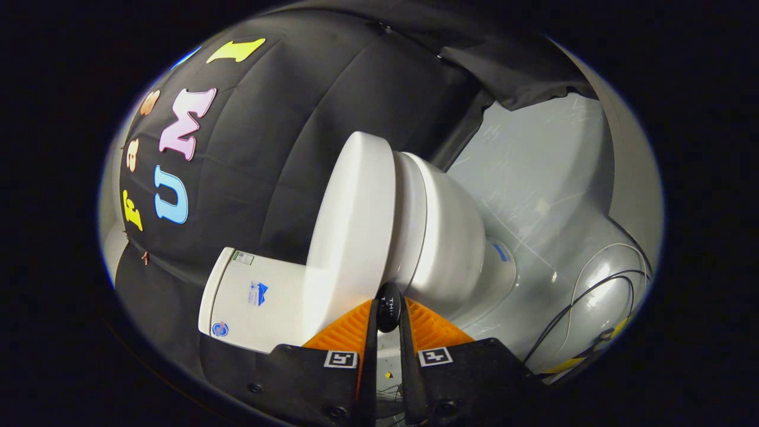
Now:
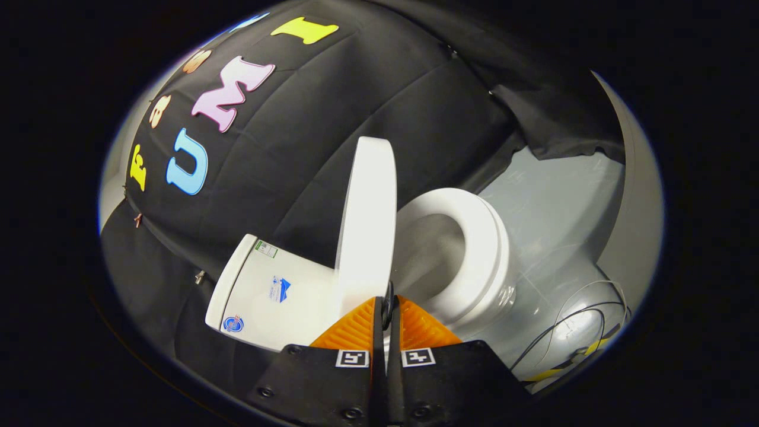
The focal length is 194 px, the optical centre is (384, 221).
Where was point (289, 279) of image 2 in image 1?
[266, 282]
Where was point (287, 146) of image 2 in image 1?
[246, 157]
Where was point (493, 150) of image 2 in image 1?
[458, 113]
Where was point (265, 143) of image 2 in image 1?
[227, 160]
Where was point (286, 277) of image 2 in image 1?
[263, 281]
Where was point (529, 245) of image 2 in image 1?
[521, 206]
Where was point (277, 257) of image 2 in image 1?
[254, 264]
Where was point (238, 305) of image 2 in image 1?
[222, 312]
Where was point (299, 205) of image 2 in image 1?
[274, 210]
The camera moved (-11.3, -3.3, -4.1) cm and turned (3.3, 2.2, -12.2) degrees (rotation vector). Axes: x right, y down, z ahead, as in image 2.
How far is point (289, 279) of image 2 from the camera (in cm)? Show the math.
Same point in image 1: (266, 282)
Lens distortion: too large to triangulate
Depth by eye ≈ 42.9 cm
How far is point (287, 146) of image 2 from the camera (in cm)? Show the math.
Same point in image 1: (246, 157)
Lens distortion: too large to triangulate
Depth by eye ≈ 58.1 cm
